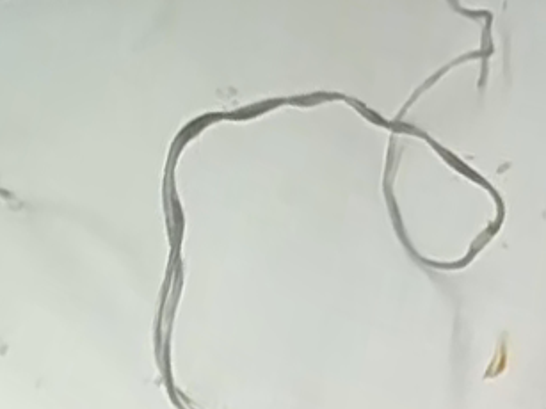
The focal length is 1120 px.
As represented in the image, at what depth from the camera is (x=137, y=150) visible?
456 mm

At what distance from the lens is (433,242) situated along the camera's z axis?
38.8 cm

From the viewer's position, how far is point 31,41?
54.8cm

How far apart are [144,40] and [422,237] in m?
0.22

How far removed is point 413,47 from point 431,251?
20.5 centimetres

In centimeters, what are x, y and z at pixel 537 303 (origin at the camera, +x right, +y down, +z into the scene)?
(8.8, 3.3, 36.6)

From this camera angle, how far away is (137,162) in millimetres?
441

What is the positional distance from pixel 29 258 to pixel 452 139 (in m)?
0.17

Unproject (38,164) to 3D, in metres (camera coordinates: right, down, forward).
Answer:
(-0.093, -0.016, 0.454)

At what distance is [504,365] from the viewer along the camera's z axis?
0.34 metres

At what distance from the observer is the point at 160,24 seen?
0.56 metres

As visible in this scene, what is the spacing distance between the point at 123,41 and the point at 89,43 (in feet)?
0.05

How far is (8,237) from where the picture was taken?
0.42 metres

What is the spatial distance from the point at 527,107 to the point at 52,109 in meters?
0.20

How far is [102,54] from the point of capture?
1.772 ft

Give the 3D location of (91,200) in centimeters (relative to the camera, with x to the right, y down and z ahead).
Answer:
(-6.7, -0.2, 42.6)

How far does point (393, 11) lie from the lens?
586 mm
